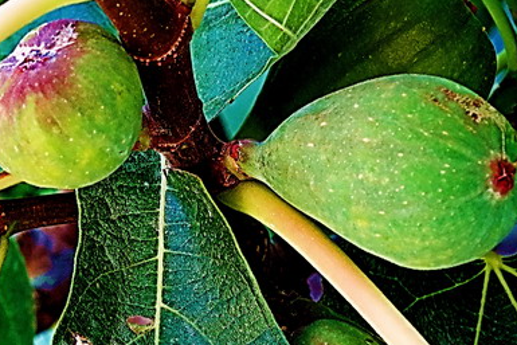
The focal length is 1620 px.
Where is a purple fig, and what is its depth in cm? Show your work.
Pixel: (62, 106)
Endpoints: (11, 172), (114, 39)
Apparent size = sqrt((114 - 11)^2 + (172 - 39)^2) = 168 px
Real size: about 3.5 cm
Depth = focal length * real size / apparent size = 1620 * 3.5 / 168 = 33.8 cm
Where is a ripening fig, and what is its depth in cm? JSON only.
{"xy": [399, 168], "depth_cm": 33.4}
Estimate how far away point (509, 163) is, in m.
0.343
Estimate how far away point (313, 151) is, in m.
0.349
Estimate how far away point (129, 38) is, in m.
0.354
